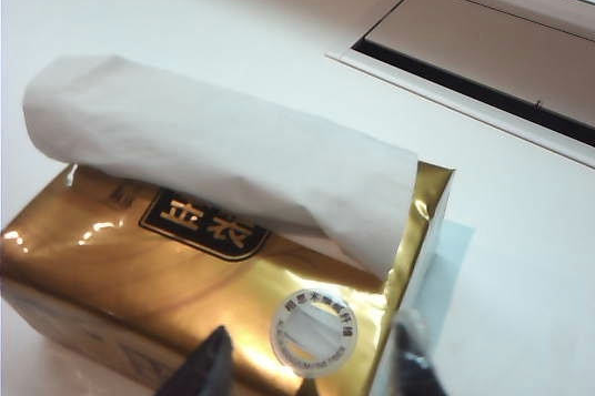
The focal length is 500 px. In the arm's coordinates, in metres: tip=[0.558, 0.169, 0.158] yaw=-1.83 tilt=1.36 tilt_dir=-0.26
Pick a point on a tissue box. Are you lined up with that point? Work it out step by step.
Tissue box: pixel (124, 268)
Where the gripper would land if it went straight down: below the image
Gap right in the image ≈ -0.064 m
Gap up in the image ≈ 0.040 m
Image right, in the arm's axes = (cos(yaw), sin(yaw)) = (cos(-1.83), sin(-1.83)) = (-0.256, -0.967)
Image up, in the arm's axes = (-sin(yaw), cos(yaw)) = (0.967, -0.256)
Move = gap right × image right + gap up × image up = -0.064 × (-0.256, -0.967) + 0.040 × (0.967, -0.256) = (0.055, 0.052) m
New position = tip + move = (0.558, 0.169) + (0.055, 0.052) = (0.613, 0.221) m
Distance to move = √(0.055² + 0.052²) = 0.076 m
Lined up (within 0.02 m)? 0.076 ≥ 0.02, so no
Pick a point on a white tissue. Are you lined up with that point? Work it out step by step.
White tissue: pixel (286, 169)
Where the gripper would land if it went straight down: below the image
Gap right in the image ≈ -0.015 m
Gap up in the image ≈ 0.059 m
Image right, in the arm's axes = (cos(yaw), sin(yaw)) = (cos(-1.83), sin(-1.83)) = (-0.256, -0.967)
Image up, in the arm's axes = (-sin(yaw), cos(yaw)) = (0.967, -0.256)
Move = gap right × image right + gap up × image up = -0.015 × (-0.256, -0.967) + 0.059 × (0.967, -0.256) = (0.061, -0.001) m
New position = tip + move = (0.558, 0.169) + (0.061, -0.001) = (0.619, 0.168) m
Distance to move = √(0.061² + (-0.001)²) = 0.061 m
Lined up (within 0.02 m)? 0.061 ≥ 0.02, so no
